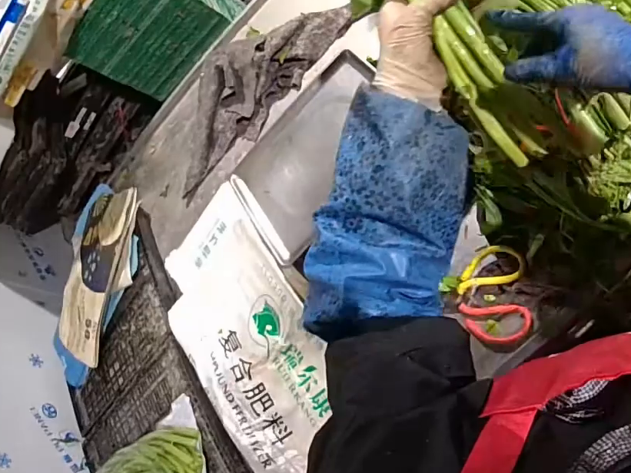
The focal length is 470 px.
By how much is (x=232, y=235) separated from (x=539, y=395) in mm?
829

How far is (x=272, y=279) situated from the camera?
88.6 cm

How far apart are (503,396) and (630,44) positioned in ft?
0.871

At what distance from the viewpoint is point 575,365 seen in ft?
0.877

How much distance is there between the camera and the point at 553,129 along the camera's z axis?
0.392 metres

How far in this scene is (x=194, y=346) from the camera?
975 millimetres

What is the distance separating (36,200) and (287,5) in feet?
3.991

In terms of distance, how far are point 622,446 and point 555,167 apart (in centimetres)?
44.9

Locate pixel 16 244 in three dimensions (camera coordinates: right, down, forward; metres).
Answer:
(-1.253, 0.074, 1.697)

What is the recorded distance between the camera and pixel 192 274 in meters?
1.077

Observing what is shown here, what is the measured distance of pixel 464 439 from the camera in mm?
265

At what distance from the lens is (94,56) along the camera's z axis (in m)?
1.314

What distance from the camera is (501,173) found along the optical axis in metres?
0.619

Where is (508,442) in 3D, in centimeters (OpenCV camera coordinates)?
(11.1, 12.7, 24.8)

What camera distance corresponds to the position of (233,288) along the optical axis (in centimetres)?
99.3

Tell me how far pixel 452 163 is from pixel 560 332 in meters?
0.329

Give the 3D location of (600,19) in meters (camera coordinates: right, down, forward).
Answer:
(0.200, -0.150, 0.264)
